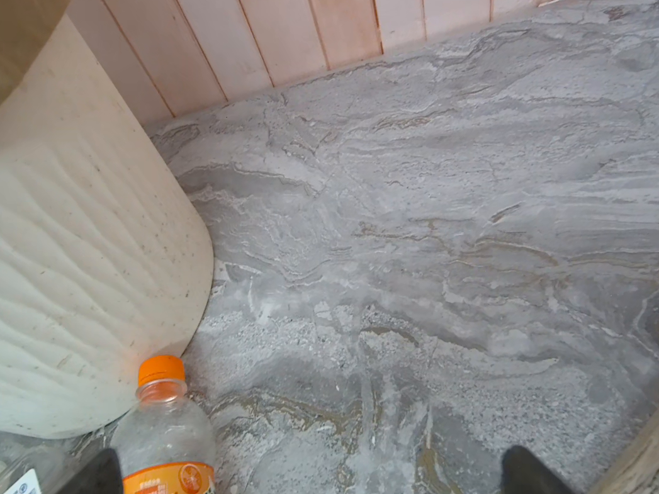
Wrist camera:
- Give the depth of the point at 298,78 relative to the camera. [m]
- I'd estimate 0.508 meters.
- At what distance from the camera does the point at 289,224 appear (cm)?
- I'd say 36.6 centimeters.
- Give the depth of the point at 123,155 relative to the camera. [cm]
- Close to 25.4 centimeters.
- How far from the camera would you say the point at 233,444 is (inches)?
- About 11.1 inches from the camera.
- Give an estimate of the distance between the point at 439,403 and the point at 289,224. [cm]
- It comes to 18.1 centimeters.
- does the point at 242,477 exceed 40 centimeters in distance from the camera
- nope
